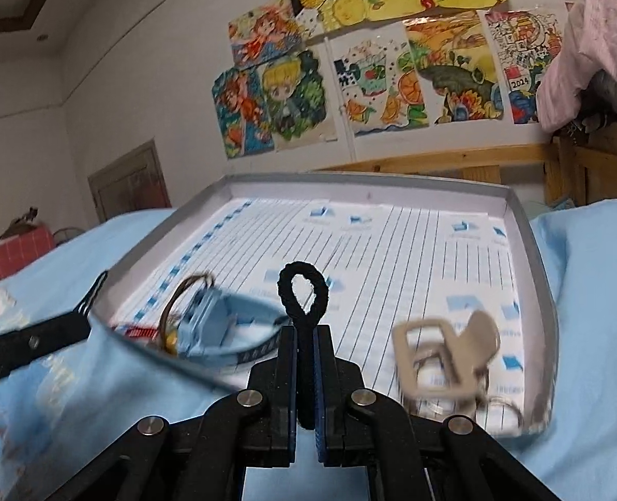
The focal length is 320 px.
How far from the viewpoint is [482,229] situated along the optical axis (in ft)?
0.885

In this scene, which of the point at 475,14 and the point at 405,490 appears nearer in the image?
the point at 405,490

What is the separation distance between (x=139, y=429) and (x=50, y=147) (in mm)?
2781

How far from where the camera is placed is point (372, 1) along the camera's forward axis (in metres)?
0.806

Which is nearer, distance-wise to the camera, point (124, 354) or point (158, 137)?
point (124, 354)

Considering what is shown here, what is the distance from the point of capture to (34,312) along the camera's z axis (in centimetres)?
25.0

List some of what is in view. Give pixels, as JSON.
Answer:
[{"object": "metal ring", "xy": [169, 304]}]

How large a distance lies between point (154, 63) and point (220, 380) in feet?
5.513

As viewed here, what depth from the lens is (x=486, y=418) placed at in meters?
0.131

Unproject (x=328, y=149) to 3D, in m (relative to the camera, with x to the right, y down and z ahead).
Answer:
(0.071, -0.359, 1.096)

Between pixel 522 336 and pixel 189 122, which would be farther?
pixel 189 122

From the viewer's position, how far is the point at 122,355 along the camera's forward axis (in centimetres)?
22.1

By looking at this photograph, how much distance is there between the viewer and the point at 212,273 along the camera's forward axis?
28.1 centimetres

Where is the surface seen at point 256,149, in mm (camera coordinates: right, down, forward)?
(-205, -404, 1221)

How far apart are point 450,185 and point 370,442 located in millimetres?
294

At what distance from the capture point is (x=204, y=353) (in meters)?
0.173

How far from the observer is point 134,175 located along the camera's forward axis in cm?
164.0

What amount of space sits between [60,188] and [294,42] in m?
2.109
